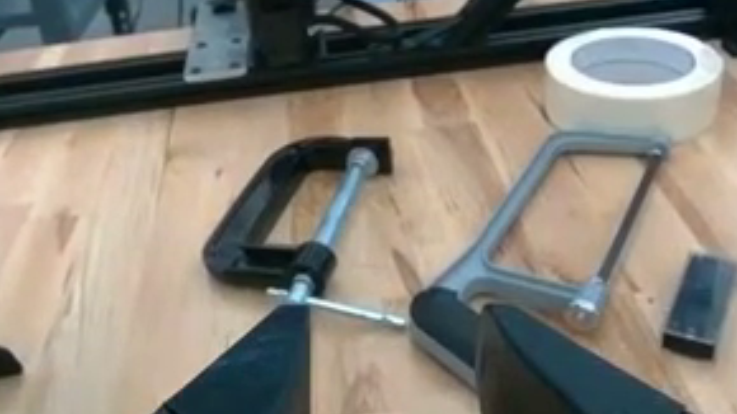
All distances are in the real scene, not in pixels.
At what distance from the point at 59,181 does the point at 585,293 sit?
0.37 m

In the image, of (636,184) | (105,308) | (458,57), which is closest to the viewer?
(105,308)

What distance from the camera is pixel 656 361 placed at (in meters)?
0.39

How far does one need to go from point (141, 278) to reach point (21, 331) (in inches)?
2.79

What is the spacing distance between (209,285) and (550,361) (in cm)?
39.3

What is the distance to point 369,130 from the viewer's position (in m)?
0.60

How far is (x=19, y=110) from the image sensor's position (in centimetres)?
66.0

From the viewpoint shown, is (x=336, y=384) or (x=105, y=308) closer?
(x=336, y=384)

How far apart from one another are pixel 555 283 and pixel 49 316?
0.27 meters

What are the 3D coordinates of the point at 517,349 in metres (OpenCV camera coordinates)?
(0.016, 0.015, 0.090)

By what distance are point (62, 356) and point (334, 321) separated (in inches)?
5.62

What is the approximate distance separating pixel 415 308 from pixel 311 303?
5.9 cm

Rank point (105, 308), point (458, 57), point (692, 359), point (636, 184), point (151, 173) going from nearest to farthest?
1. point (692, 359)
2. point (105, 308)
3. point (636, 184)
4. point (151, 173)
5. point (458, 57)

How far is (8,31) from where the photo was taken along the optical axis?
87.87 inches

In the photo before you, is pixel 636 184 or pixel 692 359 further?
pixel 636 184

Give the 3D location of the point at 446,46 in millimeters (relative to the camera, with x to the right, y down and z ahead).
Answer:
(63, -131, 679)

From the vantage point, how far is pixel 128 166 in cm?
58.8

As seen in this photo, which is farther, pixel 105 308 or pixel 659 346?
pixel 105 308

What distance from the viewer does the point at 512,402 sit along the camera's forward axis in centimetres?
9.2

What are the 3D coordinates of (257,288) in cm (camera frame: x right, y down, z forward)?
(-6.2, 4.5, 45.5)

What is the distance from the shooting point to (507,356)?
92 millimetres

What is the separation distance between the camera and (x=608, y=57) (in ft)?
1.98

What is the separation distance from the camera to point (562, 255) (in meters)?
0.46
